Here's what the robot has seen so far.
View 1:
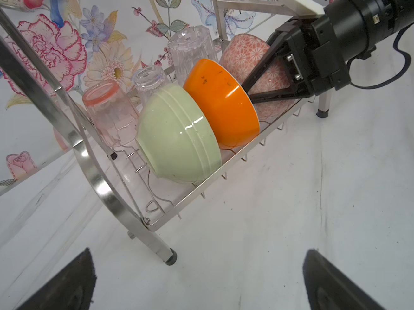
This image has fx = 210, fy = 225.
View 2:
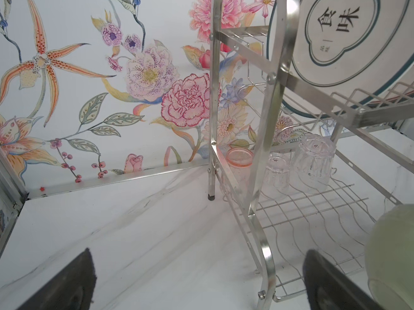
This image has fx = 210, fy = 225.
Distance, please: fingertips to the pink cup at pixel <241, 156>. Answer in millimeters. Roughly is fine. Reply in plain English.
Distance is 329 mm.

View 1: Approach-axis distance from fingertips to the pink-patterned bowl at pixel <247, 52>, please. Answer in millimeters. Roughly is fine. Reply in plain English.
206 mm along the approach axis.

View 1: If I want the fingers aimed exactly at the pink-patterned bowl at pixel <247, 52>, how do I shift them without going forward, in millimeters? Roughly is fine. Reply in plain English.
Translate 59 mm right and 63 mm up.

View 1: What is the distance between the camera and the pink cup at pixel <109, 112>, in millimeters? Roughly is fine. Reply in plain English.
Close to 320 mm.

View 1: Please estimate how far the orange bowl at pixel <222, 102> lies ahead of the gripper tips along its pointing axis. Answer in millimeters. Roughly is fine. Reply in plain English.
159 mm forward.

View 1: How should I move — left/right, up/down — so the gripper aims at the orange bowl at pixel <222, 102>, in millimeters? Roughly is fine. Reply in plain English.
The offset is 27 mm right and 21 mm up.

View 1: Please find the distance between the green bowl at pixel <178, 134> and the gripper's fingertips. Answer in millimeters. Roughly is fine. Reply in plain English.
Approximately 129 mm.

